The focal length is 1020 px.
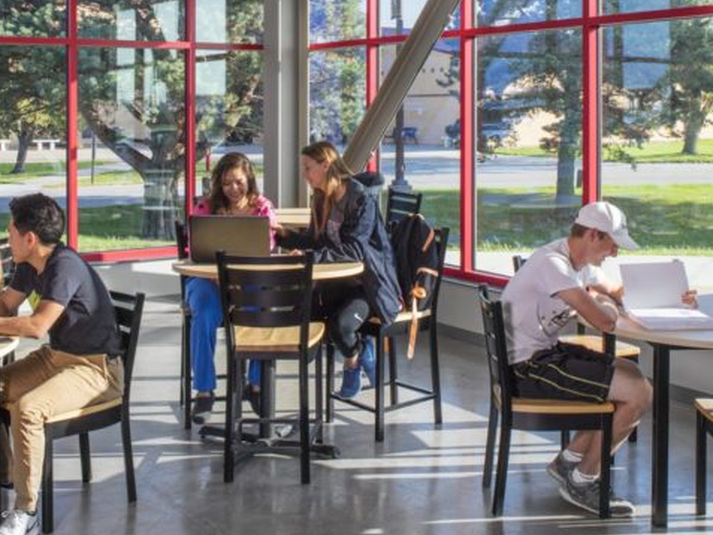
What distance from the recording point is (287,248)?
633cm

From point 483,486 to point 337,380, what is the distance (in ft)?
6.97

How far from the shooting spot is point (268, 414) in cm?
541

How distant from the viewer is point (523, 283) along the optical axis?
14.8 feet

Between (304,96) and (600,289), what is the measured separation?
18.3 feet

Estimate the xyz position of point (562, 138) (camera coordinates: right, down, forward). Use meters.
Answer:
(1.50, -0.94, 7.44)

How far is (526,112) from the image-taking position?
7.70 meters

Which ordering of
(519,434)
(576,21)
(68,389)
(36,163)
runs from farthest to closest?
(36,163) → (576,21) → (519,434) → (68,389)

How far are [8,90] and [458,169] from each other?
392 centimetres

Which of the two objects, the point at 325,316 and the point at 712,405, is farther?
the point at 325,316

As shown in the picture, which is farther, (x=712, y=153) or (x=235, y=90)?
(x=235, y=90)

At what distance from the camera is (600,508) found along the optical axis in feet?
14.9

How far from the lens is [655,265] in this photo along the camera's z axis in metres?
4.81

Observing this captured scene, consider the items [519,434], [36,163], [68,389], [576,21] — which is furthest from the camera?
[36,163]

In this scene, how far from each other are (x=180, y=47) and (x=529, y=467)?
576 cm

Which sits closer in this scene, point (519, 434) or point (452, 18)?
point (519, 434)

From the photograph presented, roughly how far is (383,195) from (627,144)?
2.56 m

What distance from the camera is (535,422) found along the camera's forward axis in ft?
14.4

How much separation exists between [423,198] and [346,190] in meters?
2.84

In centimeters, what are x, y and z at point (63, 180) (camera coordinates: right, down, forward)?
(-263, -78, 905)

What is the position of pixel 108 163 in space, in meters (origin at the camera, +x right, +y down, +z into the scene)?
(-2.27, -0.95, 9.25)

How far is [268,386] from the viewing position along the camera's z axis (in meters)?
5.37

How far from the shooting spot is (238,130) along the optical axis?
9.84 meters
